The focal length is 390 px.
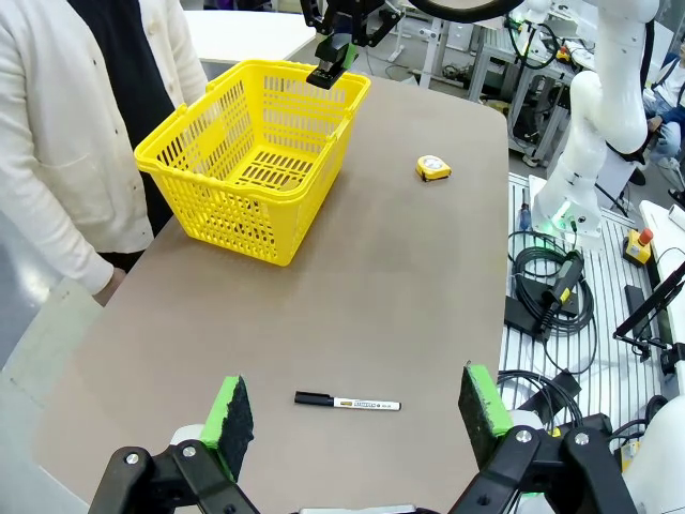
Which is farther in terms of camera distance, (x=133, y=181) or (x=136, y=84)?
(x=133, y=181)

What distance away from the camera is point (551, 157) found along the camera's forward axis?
2.30m

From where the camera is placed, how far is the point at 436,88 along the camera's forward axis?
2.78m

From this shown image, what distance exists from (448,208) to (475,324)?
0.827 ft

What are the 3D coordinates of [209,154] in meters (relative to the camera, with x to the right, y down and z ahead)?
(-0.229, -0.184, 0.630)

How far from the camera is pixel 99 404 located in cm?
43.9

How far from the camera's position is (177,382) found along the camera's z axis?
475 millimetres

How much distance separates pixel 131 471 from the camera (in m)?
0.08

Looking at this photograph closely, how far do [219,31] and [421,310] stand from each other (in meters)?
1.38

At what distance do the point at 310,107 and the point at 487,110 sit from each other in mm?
576

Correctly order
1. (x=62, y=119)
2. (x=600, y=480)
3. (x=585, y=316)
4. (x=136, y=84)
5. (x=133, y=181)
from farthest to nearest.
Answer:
1. (x=585, y=316)
2. (x=133, y=181)
3. (x=136, y=84)
4. (x=62, y=119)
5. (x=600, y=480)

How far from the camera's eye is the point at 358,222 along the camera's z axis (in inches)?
26.75

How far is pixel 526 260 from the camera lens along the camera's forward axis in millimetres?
840

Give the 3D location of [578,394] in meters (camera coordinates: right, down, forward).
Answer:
(0.473, 0.267, 0.639)

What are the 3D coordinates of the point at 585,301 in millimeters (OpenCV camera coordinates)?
(571, 95, 776)

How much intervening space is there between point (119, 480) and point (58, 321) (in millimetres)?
1831

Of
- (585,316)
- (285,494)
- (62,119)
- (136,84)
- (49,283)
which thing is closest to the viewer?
(285,494)

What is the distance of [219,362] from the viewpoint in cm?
50.0

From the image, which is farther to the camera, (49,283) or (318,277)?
(49,283)

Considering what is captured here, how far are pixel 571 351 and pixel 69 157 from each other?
1.01 meters

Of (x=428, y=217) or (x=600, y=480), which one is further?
(x=428, y=217)

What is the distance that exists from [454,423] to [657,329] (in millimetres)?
711

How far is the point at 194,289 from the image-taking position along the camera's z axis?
0.57 metres
